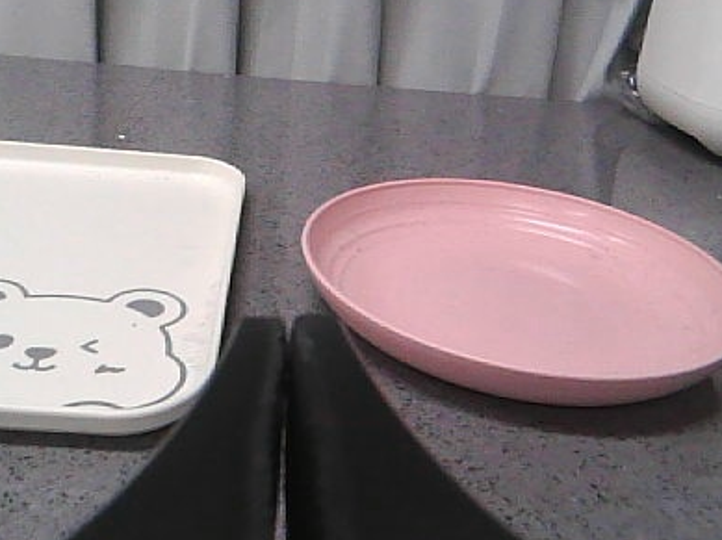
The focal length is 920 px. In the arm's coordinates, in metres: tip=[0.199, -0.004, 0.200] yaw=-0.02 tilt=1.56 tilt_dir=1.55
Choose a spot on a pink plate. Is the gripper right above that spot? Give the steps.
Pink plate: pixel (526, 286)
Spot straight below the gripper: below the image
Gap right in the image ~ 0.125 m
Gap up in the image ~ 0.287 m
Image right, in the arm's axes = (cos(yaw), sin(yaw)) = (cos(-0.02), sin(-0.02)) = (1.000, -0.020)
Image up, in the arm's axes = (-sin(yaw), cos(yaw)) = (0.020, 1.000)
Move = gap right * image right + gap up * image up = 0.125 * (1.000, -0.020) + 0.287 * (0.020, 1.000) = (0.131, 0.284) m
Goal = tip + move = (0.199, -0.004) + (0.131, 0.284) = (0.330, 0.280) m
Distance to move = sqrt(0.131**2 + 0.284**2) = 0.313 m
Lined up (within 0.02 m)? 0.313 >= 0.02, so no
